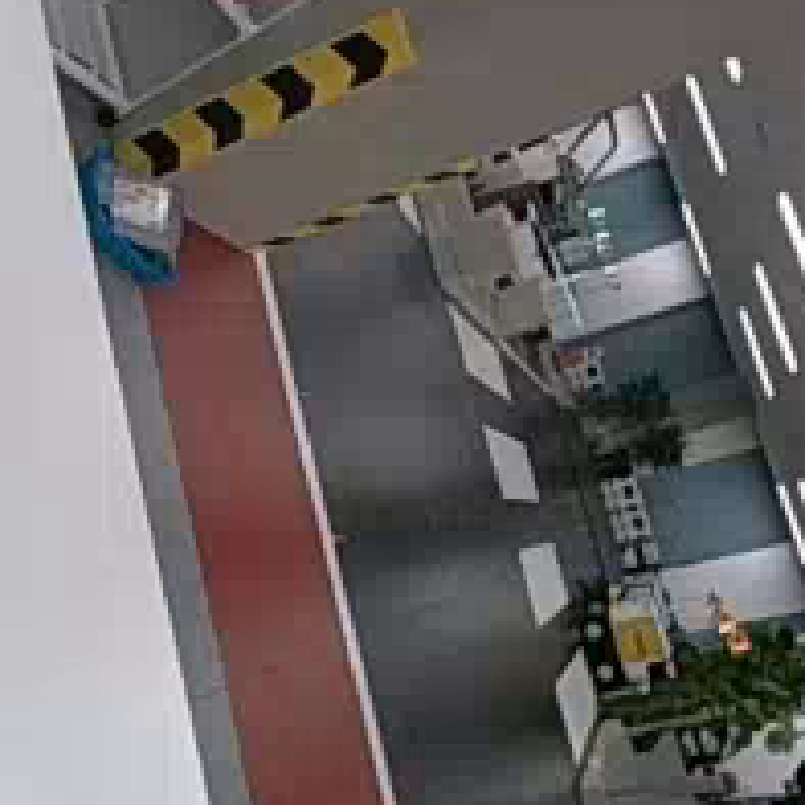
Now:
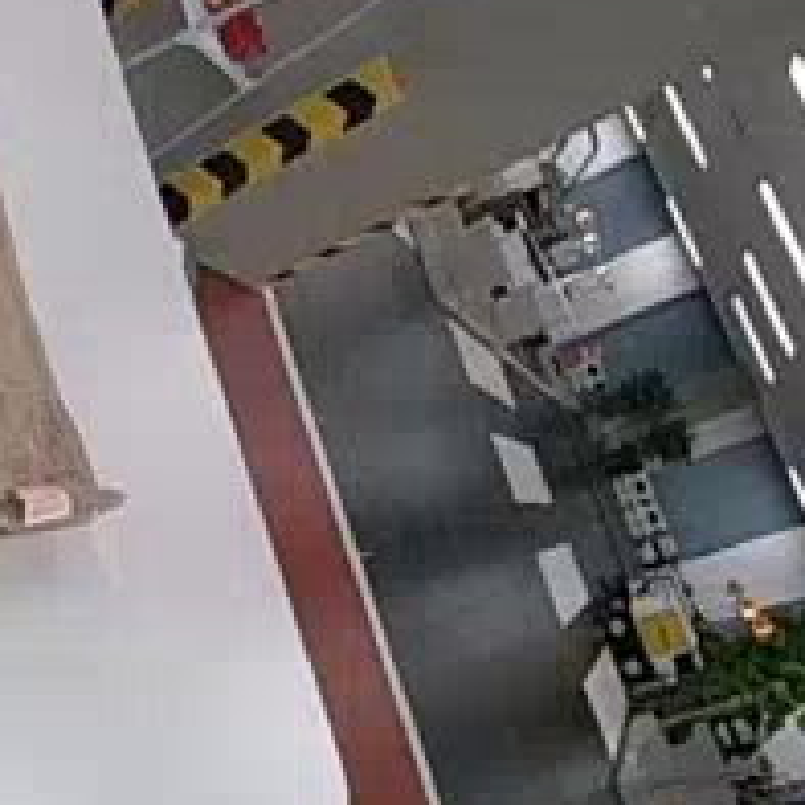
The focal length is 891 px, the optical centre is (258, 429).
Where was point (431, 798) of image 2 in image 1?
[385, 797]
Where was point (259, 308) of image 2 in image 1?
[249, 273]
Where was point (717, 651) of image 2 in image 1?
[690, 663]
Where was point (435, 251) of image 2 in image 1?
[441, 233]
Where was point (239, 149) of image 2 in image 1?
[235, 99]
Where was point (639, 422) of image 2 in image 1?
[633, 427]
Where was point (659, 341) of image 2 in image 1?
[661, 346]
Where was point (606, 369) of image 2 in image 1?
[605, 371]
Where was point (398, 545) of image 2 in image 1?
[376, 532]
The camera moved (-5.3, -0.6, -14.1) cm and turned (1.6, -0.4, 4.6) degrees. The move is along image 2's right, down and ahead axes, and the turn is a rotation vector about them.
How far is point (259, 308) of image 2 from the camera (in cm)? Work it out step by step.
Match in image 1: (249, 273)
Lens distortion: small
With the camera's turn undone = (249, 273) rotated by (-1.6, 0.4, -4.6) degrees = (244, 299)
Disparity in x = 244 - 259 = -15 px
Pixels from centre = 244 - 258 = -14 px
Depth = (focal length * move right - pixels from centre * move ahead) / disparity = (891 * (-5.3) - (-14) * (-14.1)) / (-15) = (-4722.3 - 197.4) / (-15) = -4919.7 / (-15) = 328.0 cm
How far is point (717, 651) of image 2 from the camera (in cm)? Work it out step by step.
Match in image 1: (690, 663)
Lens distortion: small
With the camera's turn undone = (690, 663) rotated by (-1.6, 0.4, -4.6) degrees = (719, 654)
Disparity in y = 654 - 651 = 3 px, too small to triangulate
Depth by eye ~ 842.5 cm
